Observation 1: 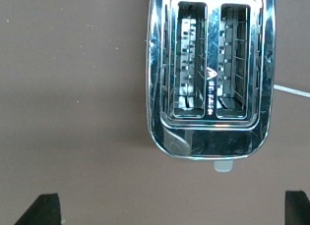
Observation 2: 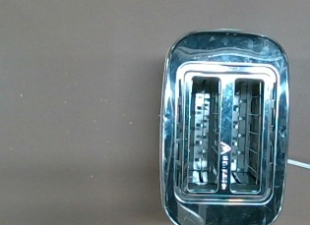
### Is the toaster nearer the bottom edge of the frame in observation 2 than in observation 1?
yes

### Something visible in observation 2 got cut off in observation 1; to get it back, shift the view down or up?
up

